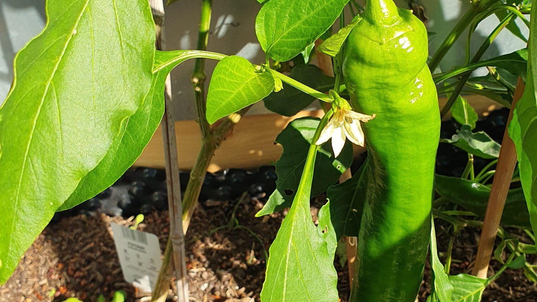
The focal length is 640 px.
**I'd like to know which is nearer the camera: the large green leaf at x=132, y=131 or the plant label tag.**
large green leaf

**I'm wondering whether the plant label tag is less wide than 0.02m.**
no

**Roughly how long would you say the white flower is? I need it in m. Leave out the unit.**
0.028

